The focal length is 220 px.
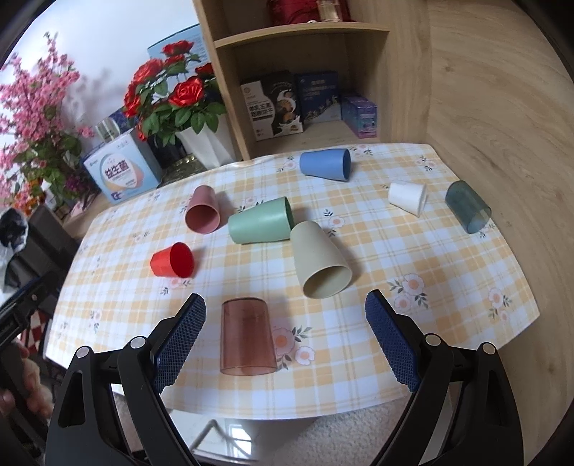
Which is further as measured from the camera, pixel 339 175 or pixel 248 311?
pixel 339 175

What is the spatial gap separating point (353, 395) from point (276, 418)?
0.101m

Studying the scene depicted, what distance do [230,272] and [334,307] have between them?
7.20 inches

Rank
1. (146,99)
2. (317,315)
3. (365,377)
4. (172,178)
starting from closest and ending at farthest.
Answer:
(365,377)
(317,315)
(146,99)
(172,178)

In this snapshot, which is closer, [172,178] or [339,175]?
[339,175]

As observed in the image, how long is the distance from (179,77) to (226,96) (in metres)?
0.204

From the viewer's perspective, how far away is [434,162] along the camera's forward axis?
477mm

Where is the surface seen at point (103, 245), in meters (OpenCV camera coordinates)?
(-0.552, 0.022, 0.516)

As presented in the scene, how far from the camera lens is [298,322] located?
0.972ft

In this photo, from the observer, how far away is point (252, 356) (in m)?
0.230

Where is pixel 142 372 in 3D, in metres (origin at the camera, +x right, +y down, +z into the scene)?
(-0.048, 0.046, 0.054)

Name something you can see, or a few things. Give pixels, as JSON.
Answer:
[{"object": "clear brown cup", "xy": [248, 337]}]

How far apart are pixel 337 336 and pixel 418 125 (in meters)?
0.609

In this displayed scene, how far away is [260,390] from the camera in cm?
24.1

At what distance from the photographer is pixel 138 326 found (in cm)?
32.7

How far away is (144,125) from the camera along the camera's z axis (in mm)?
395

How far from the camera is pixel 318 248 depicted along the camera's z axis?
0.963ft

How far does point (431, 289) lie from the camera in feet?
0.922
